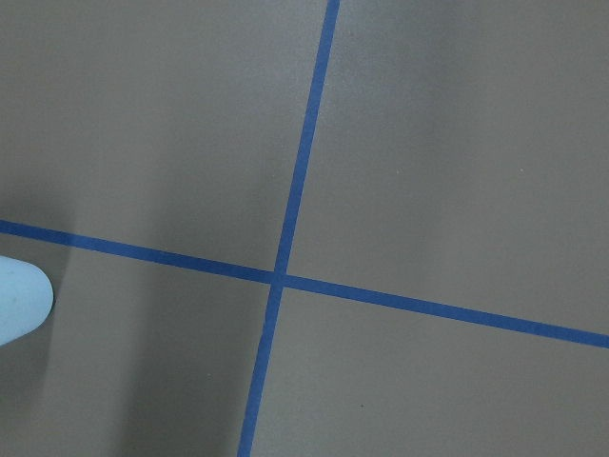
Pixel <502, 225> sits 35.5 centimeters from the camera.
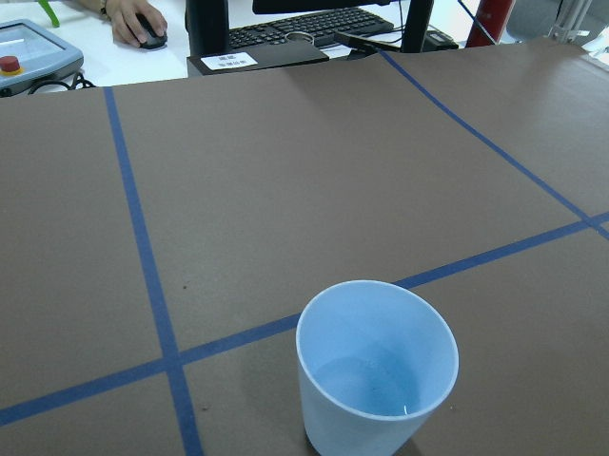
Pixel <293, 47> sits 77.2 centimeters from the camera.
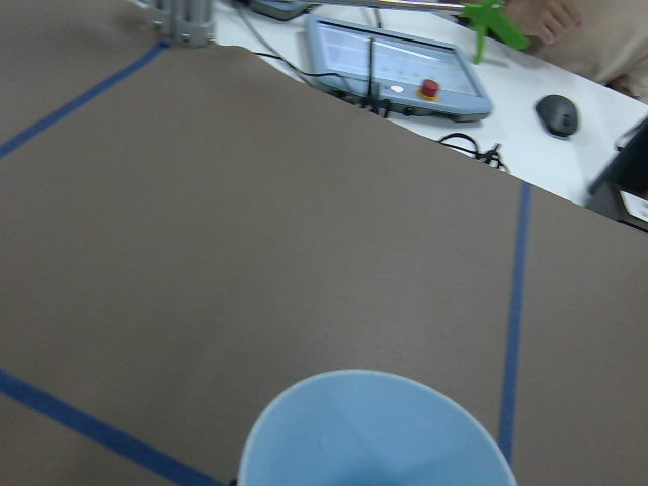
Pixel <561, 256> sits 43.1 centimeters from the camera.
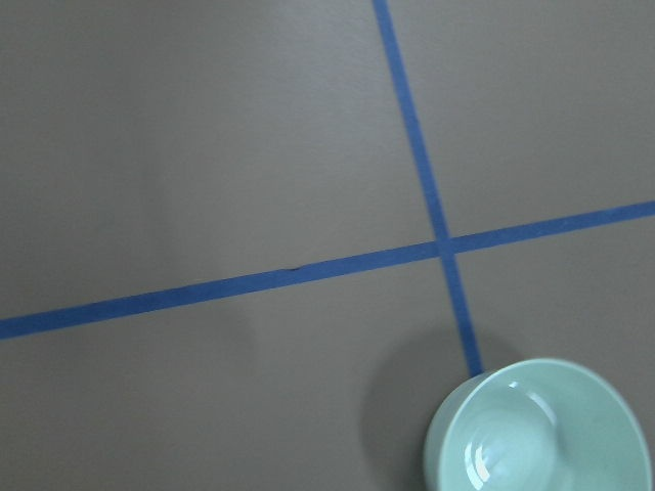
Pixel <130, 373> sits 29.1 centimeters from the camera.
